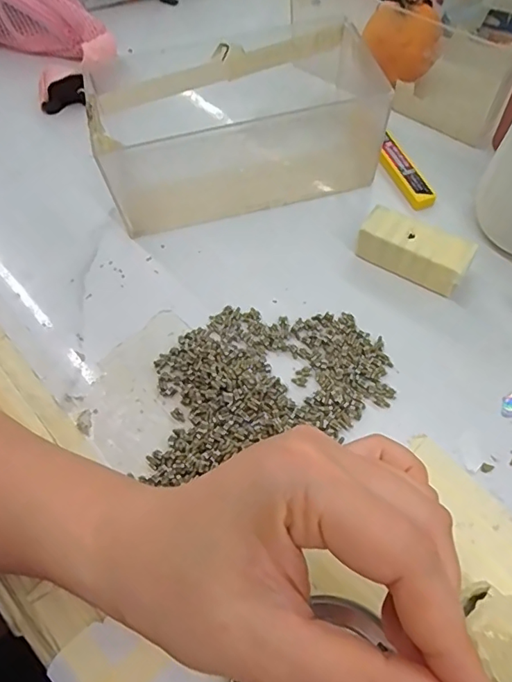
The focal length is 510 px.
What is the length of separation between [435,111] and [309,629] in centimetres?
35.6

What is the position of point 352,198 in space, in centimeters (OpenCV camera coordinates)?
(6.7, -9.9, 35.3)

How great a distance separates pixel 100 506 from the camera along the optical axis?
0.18 meters

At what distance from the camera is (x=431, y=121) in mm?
376

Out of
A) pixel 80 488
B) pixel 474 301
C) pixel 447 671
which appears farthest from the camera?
pixel 474 301

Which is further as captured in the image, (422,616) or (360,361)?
(360,361)

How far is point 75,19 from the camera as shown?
42.1 cm

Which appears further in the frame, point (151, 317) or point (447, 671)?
point (151, 317)

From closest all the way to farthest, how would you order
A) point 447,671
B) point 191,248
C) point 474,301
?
point 447,671, point 474,301, point 191,248

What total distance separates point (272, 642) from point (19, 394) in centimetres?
21.2

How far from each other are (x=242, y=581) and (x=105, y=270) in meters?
0.24

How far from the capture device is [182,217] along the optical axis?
1.159 feet

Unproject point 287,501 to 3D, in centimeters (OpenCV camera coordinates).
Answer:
(0.9, 4.5, 14.1)

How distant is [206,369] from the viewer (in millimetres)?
284

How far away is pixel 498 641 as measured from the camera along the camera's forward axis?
193 millimetres

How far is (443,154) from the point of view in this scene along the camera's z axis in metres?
0.40

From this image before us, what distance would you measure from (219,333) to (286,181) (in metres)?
0.14

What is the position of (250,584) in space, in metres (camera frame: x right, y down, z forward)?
(-0.001, 0.068, 0.142)

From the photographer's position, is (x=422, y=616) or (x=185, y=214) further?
(x=185, y=214)

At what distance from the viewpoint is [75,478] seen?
0.19 m

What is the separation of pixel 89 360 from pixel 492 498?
0.758ft

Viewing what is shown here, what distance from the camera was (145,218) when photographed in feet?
1.15

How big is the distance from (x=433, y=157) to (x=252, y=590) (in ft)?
1.16
